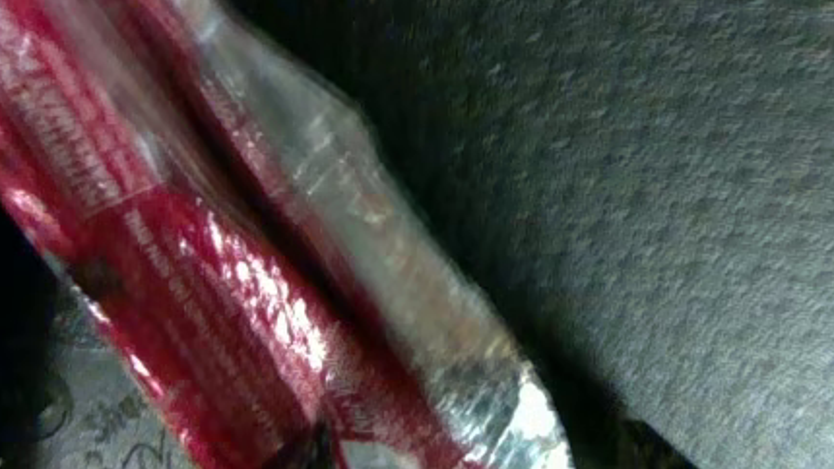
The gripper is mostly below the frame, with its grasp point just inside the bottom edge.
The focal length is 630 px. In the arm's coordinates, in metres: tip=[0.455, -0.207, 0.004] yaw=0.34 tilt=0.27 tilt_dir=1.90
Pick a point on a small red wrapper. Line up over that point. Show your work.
Small red wrapper: at (150, 272)
Spot straight below the gripper: (475, 444)
Gap right in the image ≈ -0.052 m
Gap up in the image ≈ 0.025 m
Image right, in the arm's axes = (cos(yaw), sin(yaw)) = (cos(0.34), sin(0.34)) = (0.943, 0.333)
Image up, in the arm's axes = (-sin(yaw), cos(yaw)) = (-0.333, 0.943)
Move = gap right * image right + gap up * image up = -0.052 * (0.943, 0.333) + 0.025 * (-0.333, 0.943) = (-0.057, 0.006) m
Goal = tip + move = (0.455, -0.207) + (-0.057, 0.006) = (0.398, -0.201) m
Length of the move = sqrt((-0.057)^2 + 0.006^2) = 0.057 m
Lined up already (within 0.02 m)? 0.057 >= 0.02, so no
